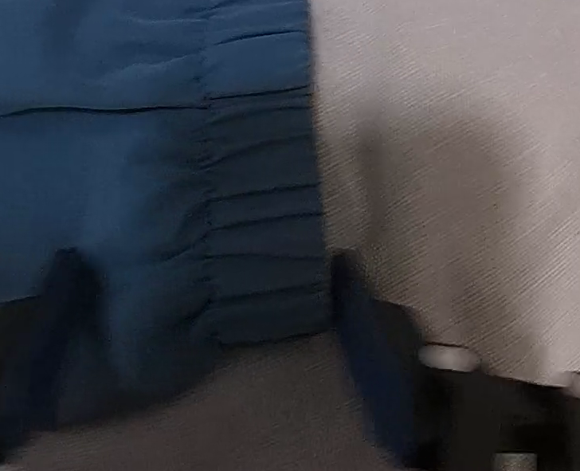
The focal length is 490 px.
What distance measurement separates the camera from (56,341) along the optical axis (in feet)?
0.288

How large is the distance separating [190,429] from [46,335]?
4.6cm

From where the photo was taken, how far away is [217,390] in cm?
11.4

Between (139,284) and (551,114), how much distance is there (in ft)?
0.420

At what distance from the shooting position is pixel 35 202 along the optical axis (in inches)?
4.12

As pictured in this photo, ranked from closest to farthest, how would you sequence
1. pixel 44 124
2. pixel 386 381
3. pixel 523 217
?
pixel 386 381, pixel 44 124, pixel 523 217

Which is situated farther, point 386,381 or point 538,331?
point 538,331

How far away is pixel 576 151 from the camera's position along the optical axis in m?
0.134

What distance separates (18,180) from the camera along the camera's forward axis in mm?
105

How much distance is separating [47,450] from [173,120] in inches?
3.55

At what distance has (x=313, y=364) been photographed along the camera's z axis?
11.8 cm

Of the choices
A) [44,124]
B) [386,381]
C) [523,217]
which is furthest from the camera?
[523,217]

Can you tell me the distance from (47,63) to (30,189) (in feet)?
0.107

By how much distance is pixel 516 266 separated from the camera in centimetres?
12.6

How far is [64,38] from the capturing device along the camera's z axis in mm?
107

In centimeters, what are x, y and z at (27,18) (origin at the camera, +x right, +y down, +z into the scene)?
(-6.9, -5.6, 10.7)

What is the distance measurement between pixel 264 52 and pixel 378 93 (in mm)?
39

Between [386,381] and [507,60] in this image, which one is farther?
[507,60]

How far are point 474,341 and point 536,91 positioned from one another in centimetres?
7.8

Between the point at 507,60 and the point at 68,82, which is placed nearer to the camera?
the point at 68,82

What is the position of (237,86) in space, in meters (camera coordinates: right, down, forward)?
(-0.012, -0.034, 0.108)

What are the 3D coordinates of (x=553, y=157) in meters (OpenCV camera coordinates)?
(0.081, -0.019, 0.132)

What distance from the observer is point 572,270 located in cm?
12.7
